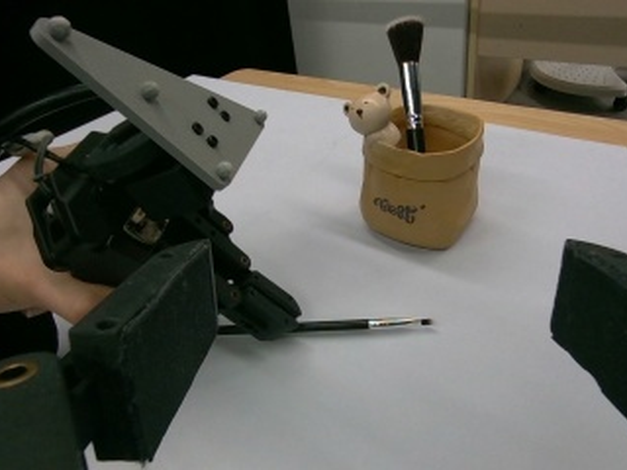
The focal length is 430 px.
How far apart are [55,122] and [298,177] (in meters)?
1.08

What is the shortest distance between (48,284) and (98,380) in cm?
14.6

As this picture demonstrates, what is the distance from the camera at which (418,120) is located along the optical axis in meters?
0.28

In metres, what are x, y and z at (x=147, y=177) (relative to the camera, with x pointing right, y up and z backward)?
(-0.063, 0.022, -0.169)

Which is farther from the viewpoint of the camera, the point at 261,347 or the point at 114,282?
the point at 261,347

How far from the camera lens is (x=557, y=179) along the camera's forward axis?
330mm

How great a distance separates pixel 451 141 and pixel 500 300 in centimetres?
11.5

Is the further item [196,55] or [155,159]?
[196,55]

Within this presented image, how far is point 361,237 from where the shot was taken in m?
0.31

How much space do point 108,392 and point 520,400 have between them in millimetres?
195

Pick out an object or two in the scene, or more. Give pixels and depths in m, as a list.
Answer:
- fat makeup brush [408,67]: 0.283 m
- tan pouch [418,185]: 0.258 m

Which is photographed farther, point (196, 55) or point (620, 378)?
point (196, 55)

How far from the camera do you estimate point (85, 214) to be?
17.1 cm

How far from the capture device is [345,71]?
171.8cm

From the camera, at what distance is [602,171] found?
12.88 inches

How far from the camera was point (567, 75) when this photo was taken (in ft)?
5.44

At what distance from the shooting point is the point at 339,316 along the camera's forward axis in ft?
0.85

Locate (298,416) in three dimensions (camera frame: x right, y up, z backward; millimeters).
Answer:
(-7, -91, -215)
